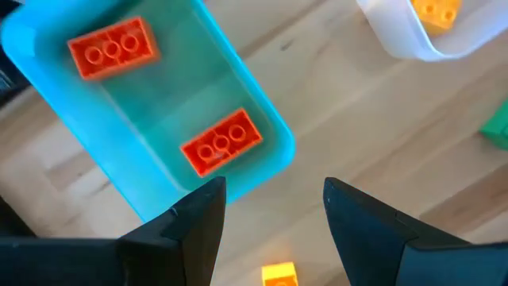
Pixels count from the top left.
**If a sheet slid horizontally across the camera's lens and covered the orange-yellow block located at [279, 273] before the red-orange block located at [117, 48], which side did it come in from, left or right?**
right

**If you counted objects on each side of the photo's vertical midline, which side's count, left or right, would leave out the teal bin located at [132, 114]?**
right

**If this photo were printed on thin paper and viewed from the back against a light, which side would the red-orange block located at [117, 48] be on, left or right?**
right

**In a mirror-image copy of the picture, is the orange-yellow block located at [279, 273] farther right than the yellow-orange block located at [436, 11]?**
yes

